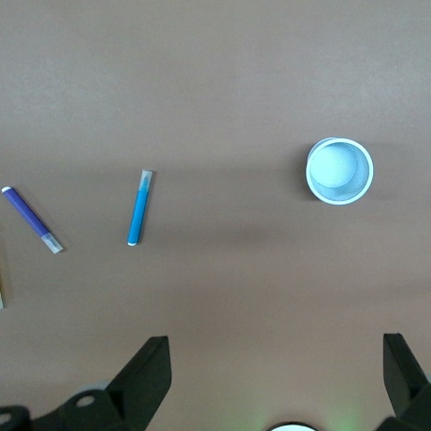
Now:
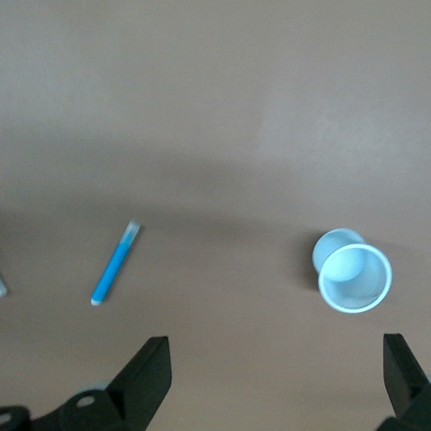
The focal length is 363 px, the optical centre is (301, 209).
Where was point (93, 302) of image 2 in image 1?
[130, 245]
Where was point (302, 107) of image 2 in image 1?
[267, 31]
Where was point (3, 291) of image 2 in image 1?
[59, 248]
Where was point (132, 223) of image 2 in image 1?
[144, 171]
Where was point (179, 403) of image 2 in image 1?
[221, 321]
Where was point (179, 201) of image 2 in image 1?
[180, 142]
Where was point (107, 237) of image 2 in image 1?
[129, 187]
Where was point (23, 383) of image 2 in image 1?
[95, 322]
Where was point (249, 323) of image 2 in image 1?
[264, 240]
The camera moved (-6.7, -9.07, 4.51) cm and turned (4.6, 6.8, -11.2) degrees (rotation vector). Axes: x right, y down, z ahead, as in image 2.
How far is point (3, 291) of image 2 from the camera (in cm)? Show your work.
Same point in image 1: (59, 248)
Lens distortion: small
Without the rotation = (59, 248) rotated by (-4.6, -6.8, 11.2) degrees = (-17, 225)
Disparity in y = 225 - 291 = -66 px
Pixels from centre = 225 - 209 = 16 px
Depth = (focal length * move down - pixels from centre * move ahead) / disparity = (363 * (-9.07) - 16 * 4.51) / (-66) = (-3292.41 - 72.16) / (-66) = -3364.57 / (-66) = 51.0 cm
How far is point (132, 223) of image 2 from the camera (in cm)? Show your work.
Same point in image 1: (144, 171)
Lens distortion: small
Without the rotation = (144, 171) rotated by (-4.6, -6.8, 11.2) degrees = (100, 163)
Disparity in y = 163 - 223 = -60 px
Pixels from centre = 163 - 209 = -46 px
Depth = (focal length * move down - pixels from centre * move ahead) / disparity = (363 * (-9.07) - (-46) * 4.51) / (-60) = (-3292.41 - (-207.46)) / (-60) = -3084.95 / (-60) = 51.4 cm
